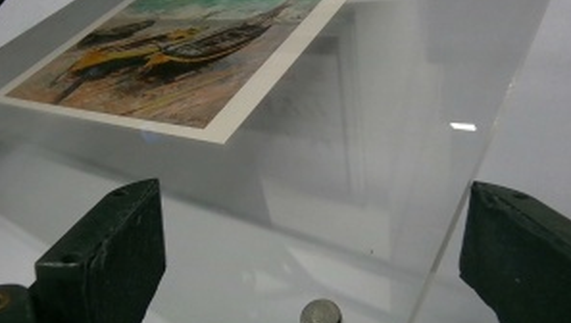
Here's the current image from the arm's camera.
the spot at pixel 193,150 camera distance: 21.8 cm
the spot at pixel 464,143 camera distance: 15.8 cm
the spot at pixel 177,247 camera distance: 18.9 cm
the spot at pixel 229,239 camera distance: 17.8 cm
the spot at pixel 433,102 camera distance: 17.3 cm
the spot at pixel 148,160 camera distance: 22.9 cm
